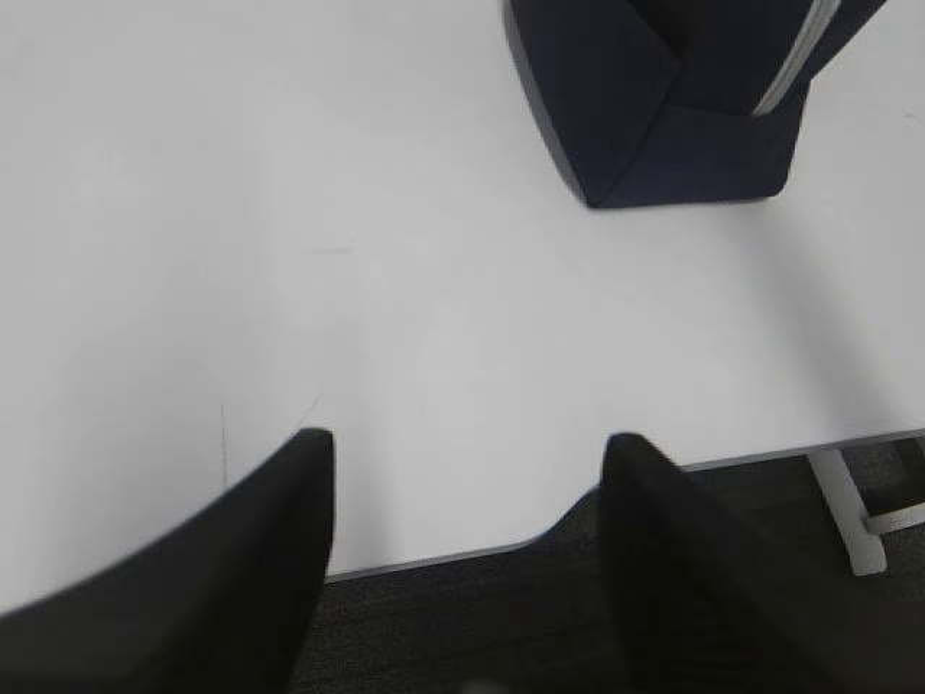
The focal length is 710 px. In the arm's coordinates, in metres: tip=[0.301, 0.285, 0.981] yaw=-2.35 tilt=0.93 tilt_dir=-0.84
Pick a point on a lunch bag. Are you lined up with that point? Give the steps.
Lunch bag: pixel (651, 101)
Spot straight below the gripper: (426, 673)
Offset right in the image ≈ 0.108 m
Offset up in the image ≈ 0.269 m
Image right, in the arm's axes = (cos(yaw), sin(yaw)) = (cos(-2.35), sin(-2.35)) = (-0.703, -0.711)
Image up, in the arm's axes = (-sin(yaw), cos(yaw)) = (0.711, -0.703)
Move = offset right × image right + offset up × image up = 0.108 × (-0.703, -0.711) + 0.269 × (0.711, -0.703) = (0.115, -0.266) m
New position = tip + move = (0.301, 0.285) + (0.115, -0.266) = (0.416, 0.019) m
Length of the move = √(0.115² + (-0.266)²) = 0.290 m
Lined up (within 0.02 m)? 0.290 ≥ 0.02, so no
